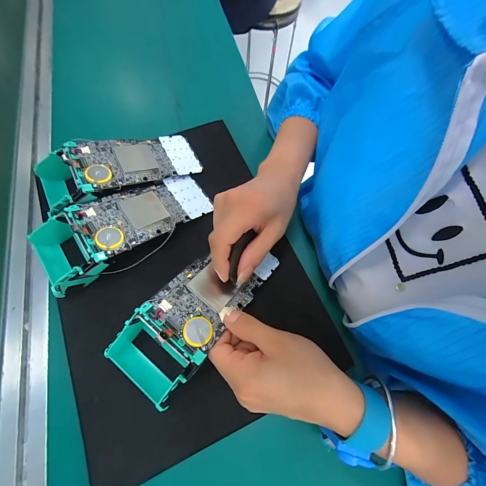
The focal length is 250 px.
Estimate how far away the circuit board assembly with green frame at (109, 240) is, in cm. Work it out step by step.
Opposite edges: (43, 267), (192, 178)
True size ≈ 18.5 cm
Size in pixels = √((192 − 43)² + (267 − 178)²) = 174 px
Depth = focal length × true size / size in pixels = 250 × 18.5 / 174 = 26.6 cm
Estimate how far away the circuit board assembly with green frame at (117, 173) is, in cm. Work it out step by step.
Opposite edges: (41, 180), (187, 142)
True size ≈ 17.2 cm
Size in pixels = √((187 − 41)² + (180 − 142)²) = 151 px
Depth = focal length × true size / size in pixels = 250 × 17.2 / 151 = 28.5 cm
